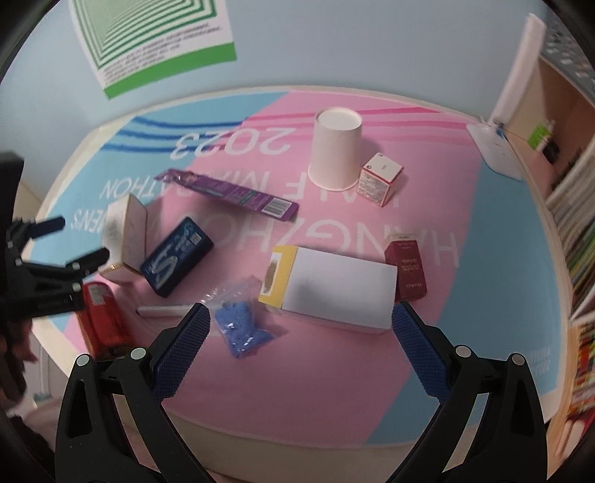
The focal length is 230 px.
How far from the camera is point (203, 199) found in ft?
0.937

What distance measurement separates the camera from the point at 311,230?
0.257 meters

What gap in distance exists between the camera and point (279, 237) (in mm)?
254

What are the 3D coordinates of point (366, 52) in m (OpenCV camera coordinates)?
(0.140, -0.400, 0.343)

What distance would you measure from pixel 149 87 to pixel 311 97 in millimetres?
463

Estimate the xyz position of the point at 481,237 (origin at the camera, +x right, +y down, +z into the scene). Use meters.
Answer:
(0.249, -0.005, 0.239)

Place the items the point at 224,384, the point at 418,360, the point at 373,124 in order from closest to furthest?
1. the point at 418,360
2. the point at 224,384
3. the point at 373,124

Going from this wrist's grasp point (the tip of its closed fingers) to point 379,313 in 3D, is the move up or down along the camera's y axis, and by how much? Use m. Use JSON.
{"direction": "down", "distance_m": 0.025}

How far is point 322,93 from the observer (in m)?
0.407

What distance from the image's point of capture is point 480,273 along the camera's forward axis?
217 millimetres

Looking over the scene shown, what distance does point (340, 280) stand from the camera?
191mm

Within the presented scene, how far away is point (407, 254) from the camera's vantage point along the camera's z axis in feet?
0.680

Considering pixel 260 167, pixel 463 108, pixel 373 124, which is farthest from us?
pixel 463 108

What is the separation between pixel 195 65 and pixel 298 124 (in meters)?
0.343

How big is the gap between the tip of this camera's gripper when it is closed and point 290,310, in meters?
0.060

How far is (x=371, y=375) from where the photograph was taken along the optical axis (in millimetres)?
181

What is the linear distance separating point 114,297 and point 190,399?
155 mm

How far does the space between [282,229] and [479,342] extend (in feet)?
0.887

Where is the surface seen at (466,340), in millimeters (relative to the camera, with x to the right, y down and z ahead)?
(185, 110, 184)

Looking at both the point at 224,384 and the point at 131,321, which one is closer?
the point at 224,384

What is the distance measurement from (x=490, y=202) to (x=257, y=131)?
1.328 ft

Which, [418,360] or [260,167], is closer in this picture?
[418,360]

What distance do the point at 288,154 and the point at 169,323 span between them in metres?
0.273

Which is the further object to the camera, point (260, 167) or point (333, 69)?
point (333, 69)

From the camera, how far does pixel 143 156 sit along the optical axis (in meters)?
0.347

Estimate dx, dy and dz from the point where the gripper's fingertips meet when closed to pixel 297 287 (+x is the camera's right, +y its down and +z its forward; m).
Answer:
(-0.004, 0.003, 0.062)

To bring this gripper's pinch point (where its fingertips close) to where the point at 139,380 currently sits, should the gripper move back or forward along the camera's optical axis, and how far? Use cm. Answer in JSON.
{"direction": "back", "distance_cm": 8.1}
